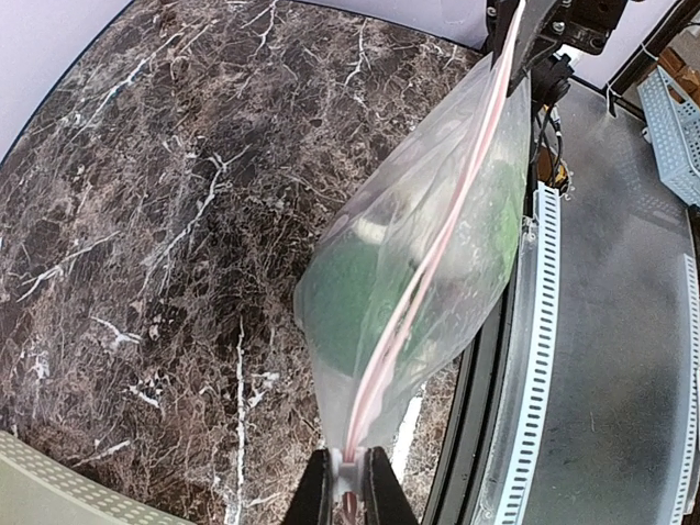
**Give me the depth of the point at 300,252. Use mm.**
414

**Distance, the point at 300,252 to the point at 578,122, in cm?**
55.4

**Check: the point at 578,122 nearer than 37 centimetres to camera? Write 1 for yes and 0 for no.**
0

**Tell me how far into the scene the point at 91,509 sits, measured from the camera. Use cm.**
22.0

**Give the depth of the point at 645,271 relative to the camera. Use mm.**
482

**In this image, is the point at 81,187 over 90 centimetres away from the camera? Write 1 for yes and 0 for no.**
0

